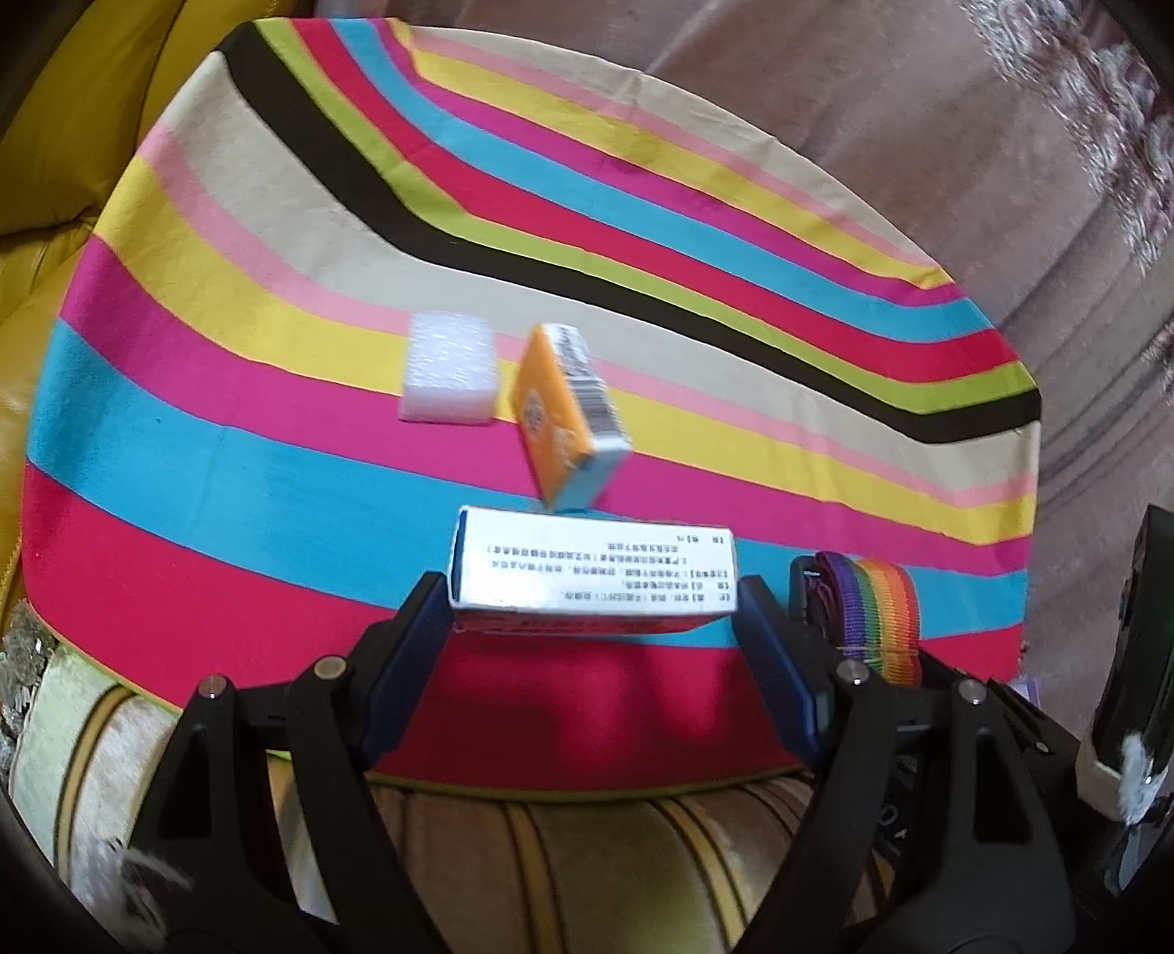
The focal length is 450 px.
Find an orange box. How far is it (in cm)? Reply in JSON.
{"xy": [566, 419], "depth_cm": 17.8}
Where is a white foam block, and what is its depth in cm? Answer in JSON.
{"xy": [450, 369], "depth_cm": 19.7}
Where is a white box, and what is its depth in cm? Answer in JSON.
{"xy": [594, 579], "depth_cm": 10.3}
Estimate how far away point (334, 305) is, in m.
0.223
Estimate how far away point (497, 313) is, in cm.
27.3
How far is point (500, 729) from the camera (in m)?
0.146
